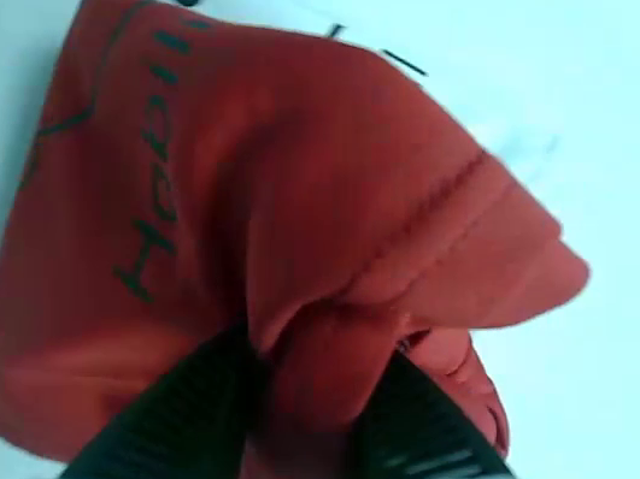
Query: pixel (18,89) vs pixel (638,427), which is further away
Return JSON.
Result: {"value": "pixel (638,427)"}
Query: Pixel (620,29) — depth? Measure in centimetres. Return JSON.
Result: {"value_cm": 23}
Query: Can you measure pixel (497,152) to pixel (18,89)? Measure in centimetres. Return JSON.
Result: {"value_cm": 17}
Query: Checking: how far is pixel (497,152) from my camera right now? Measure in centimetres. Return JSON.
Result: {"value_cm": 20}
Query: So how far away from us is pixel (313,0) in this picture? Measure in centimetres. Return JSON.
Result: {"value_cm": 21}
Query: How much distance lies between pixel (638,427) and pixel (530,98), point to point? Measure in centimetres. Return JSON.
Result: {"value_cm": 17}
